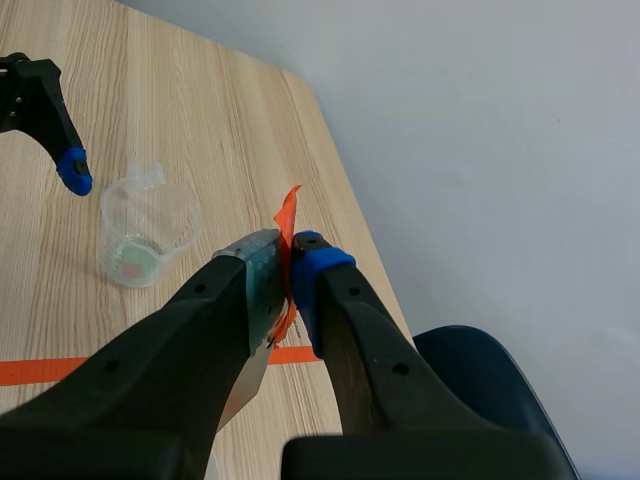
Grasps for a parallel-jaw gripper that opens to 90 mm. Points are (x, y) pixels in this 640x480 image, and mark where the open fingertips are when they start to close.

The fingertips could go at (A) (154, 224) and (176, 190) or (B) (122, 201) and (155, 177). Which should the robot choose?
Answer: A

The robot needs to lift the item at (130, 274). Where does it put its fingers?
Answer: [[86, 190], [139, 225]]

